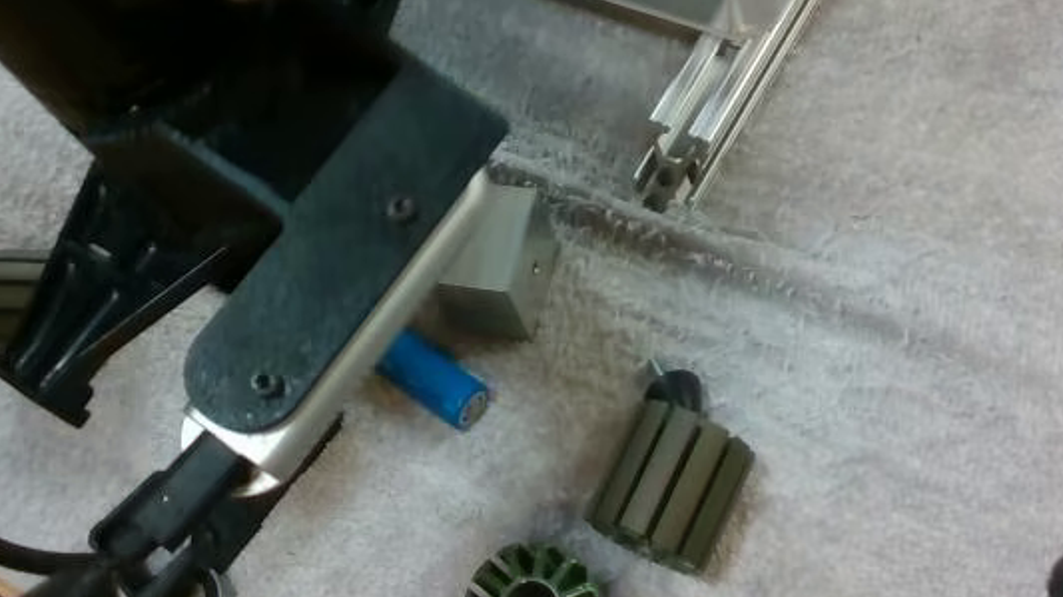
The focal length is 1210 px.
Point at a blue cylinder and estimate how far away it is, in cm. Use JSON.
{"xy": [415, 368], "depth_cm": 40.5}
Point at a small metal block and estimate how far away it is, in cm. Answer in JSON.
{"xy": [491, 294], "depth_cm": 39.5}
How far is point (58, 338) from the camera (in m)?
0.297
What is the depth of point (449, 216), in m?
0.255
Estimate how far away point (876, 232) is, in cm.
41.1
